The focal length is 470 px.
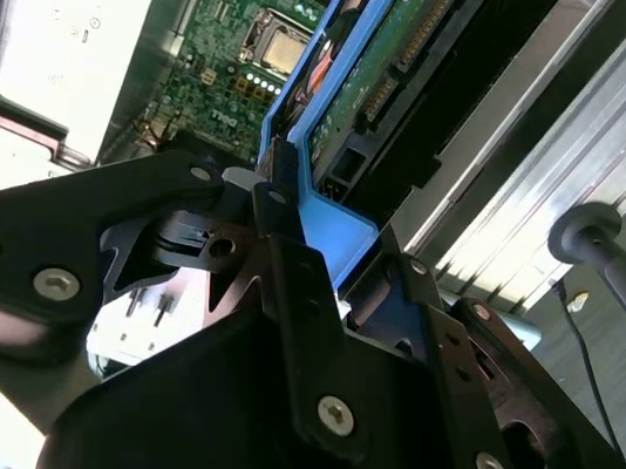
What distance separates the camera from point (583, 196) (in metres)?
0.532

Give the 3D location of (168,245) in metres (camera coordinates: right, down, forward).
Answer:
(-0.032, 0.002, 0.101)

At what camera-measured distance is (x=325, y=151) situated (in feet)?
0.461

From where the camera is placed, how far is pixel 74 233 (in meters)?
0.074

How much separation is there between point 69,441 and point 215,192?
0.063 m

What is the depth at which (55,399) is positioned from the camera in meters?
0.062

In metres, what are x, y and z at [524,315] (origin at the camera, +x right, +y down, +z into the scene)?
(0.275, 0.106, 0.618)

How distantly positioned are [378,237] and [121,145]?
304 millimetres

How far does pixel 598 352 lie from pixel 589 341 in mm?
78

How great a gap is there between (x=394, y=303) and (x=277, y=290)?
4.5 centimetres

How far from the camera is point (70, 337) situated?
0.064m

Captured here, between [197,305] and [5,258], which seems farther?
[197,305]

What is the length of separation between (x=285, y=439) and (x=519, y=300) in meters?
0.614

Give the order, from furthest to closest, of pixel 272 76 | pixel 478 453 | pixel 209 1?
pixel 272 76 > pixel 209 1 > pixel 478 453

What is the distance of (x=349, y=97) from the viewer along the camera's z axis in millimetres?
138

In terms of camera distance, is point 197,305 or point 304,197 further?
point 197,305

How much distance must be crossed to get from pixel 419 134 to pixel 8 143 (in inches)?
11.38

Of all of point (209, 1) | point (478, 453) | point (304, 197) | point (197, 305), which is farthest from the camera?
point (197, 305)

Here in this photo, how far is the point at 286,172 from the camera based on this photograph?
0.450 ft

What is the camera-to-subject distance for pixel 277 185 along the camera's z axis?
12.0cm

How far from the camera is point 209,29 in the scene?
0.406 meters

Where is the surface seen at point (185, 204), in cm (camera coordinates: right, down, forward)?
(-2.7, -0.6, 9.8)

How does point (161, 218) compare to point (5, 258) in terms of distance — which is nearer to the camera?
point (5, 258)
